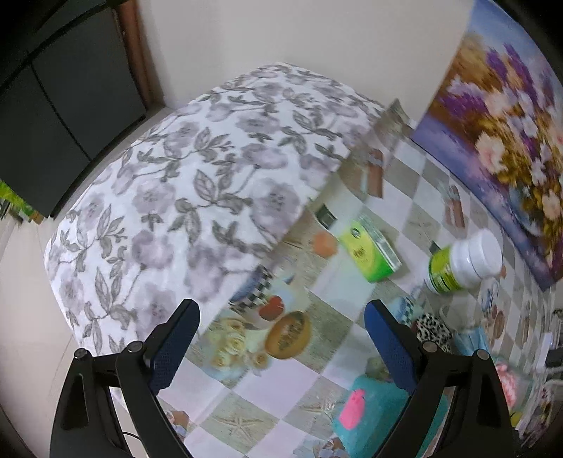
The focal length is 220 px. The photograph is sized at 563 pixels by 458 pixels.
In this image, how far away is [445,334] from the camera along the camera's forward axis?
0.180 meters

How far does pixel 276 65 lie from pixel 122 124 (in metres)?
0.972

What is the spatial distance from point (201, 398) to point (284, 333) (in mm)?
115

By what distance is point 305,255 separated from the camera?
226mm

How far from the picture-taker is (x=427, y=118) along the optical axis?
279 mm

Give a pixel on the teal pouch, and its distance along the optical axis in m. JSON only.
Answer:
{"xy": [373, 416], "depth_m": 0.112}

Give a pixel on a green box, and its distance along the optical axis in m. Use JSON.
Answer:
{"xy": [369, 248], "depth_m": 0.196}

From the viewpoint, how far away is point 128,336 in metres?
0.186

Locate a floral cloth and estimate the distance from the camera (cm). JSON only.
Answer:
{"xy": [190, 183], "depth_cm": 26.2}

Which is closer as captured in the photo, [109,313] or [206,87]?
[109,313]

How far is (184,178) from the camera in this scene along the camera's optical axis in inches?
10.44

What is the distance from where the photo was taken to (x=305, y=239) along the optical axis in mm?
230

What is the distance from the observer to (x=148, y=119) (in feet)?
3.077

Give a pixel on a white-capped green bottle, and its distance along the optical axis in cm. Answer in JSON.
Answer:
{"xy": [461, 264], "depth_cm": 16.7}

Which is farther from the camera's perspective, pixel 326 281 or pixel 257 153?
pixel 257 153

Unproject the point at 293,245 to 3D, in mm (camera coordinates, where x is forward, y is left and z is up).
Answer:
(224, -14, -3)

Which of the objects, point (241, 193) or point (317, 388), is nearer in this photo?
point (317, 388)

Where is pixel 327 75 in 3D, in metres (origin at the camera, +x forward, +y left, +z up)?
(0.399, -0.112, 0.402)

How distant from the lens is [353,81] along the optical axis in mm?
376

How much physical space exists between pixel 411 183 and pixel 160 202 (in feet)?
1.207

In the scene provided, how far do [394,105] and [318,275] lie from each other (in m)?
0.387
